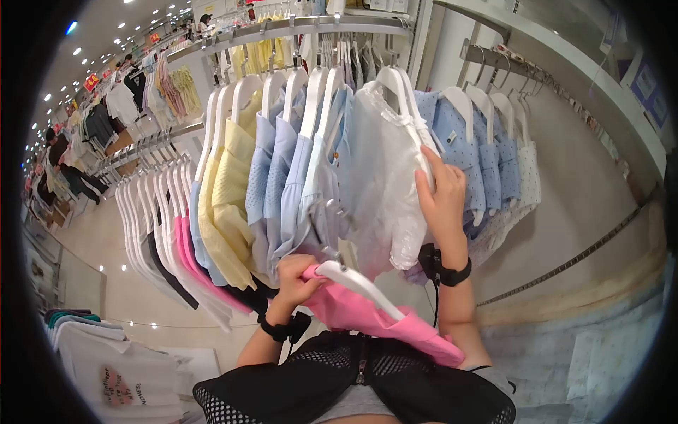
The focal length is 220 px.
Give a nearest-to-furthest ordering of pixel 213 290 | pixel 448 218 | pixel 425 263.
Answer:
pixel 448 218, pixel 425 263, pixel 213 290

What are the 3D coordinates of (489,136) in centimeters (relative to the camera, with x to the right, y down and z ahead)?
(27.2, -13.3, 34.5)

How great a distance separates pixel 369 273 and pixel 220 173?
510 millimetres

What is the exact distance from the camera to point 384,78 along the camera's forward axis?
34.5 centimetres

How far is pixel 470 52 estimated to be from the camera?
9.44 inches

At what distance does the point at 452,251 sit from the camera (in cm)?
29.0

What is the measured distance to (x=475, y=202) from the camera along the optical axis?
1.098 feet

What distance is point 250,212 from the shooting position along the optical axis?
30.3 centimetres

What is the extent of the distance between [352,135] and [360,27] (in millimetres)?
380

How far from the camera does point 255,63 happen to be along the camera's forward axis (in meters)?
1.86

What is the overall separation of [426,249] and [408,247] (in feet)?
0.11

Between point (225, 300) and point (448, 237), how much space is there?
0.59m

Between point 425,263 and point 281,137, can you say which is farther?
point 425,263

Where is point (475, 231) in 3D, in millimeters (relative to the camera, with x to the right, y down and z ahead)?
(333, 71, 506)

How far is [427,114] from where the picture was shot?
1.376 feet

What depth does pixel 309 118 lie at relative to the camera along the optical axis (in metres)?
0.32

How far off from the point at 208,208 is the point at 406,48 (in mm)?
1178

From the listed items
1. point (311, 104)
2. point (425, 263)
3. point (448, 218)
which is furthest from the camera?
point (425, 263)

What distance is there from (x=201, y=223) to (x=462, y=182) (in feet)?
1.34

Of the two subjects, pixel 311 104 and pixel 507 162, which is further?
pixel 507 162

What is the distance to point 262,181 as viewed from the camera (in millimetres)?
306

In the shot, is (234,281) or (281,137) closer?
(281,137)

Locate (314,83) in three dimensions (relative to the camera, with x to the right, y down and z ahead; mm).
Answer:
(-57, -192, 304)
